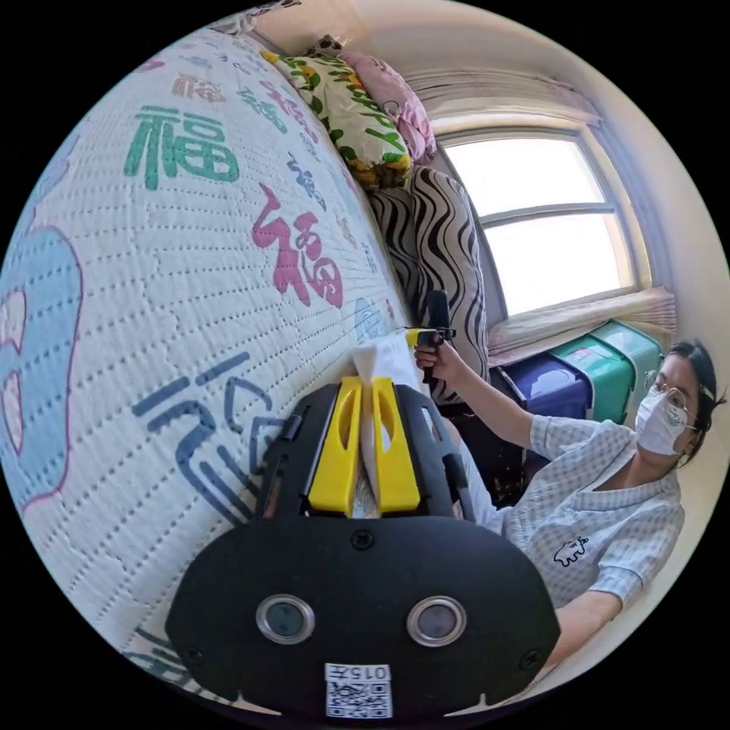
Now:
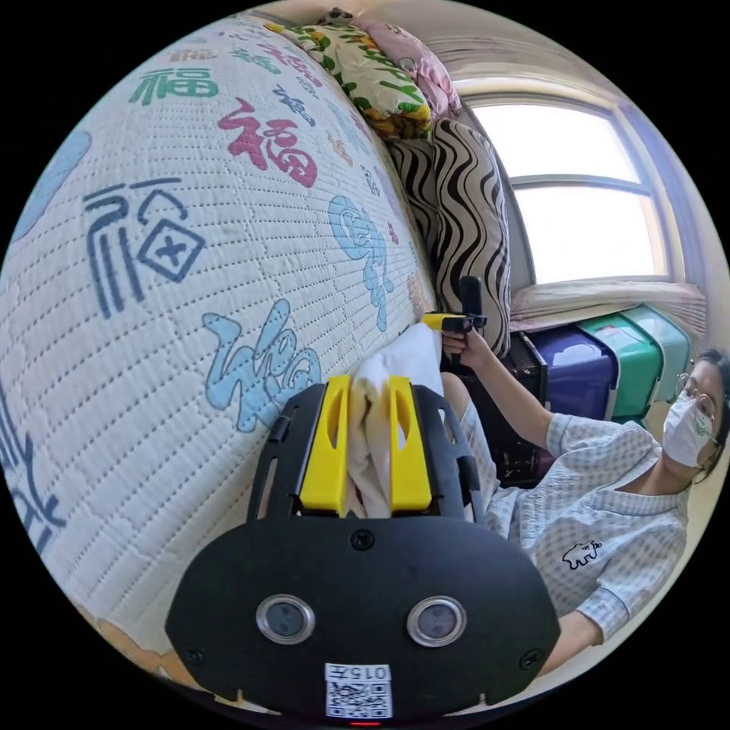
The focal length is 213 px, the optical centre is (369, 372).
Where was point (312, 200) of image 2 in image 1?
[346, 322]
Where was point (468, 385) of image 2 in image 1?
[456, 425]
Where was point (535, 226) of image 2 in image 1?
[504, 262]
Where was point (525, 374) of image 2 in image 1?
hidden
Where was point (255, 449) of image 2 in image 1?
hidden
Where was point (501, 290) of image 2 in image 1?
[479, 335]
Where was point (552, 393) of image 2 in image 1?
hidden
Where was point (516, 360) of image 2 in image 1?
hidden
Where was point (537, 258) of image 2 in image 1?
[507, 294]
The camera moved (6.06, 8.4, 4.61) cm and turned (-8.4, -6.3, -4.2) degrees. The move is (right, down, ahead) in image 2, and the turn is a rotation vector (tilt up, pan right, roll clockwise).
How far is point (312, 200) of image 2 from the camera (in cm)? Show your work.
In image 1: (346, 322)
Lens distortion: too large to triangulate
Estimated depth ~ 16.5 cm
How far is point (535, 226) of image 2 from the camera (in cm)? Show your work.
In image 1: (504, 262)
Lens distortion: too large to triangulate
Estimated depth ~ 95.3 cm
